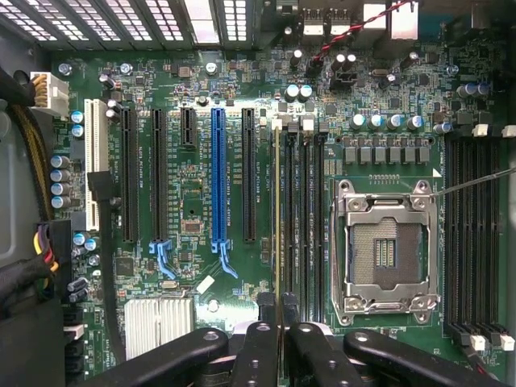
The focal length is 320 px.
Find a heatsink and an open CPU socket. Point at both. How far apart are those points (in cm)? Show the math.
Heatsink: at (157, 323), depth ≈ 21.6 cm
Open CPU socket: at (388, 250), depth ≈ 22.6 cm
Gap across the image ≈ 16.9 cm
Depth gap = 22.6 - 21.6 = 1.0 cm
Total distance = √(gap across the image² + depth gap²) = √(16.9² + 1.0²) = 16.9 cm
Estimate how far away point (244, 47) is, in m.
0.221
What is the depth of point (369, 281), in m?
0.225
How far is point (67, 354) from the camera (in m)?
0.217
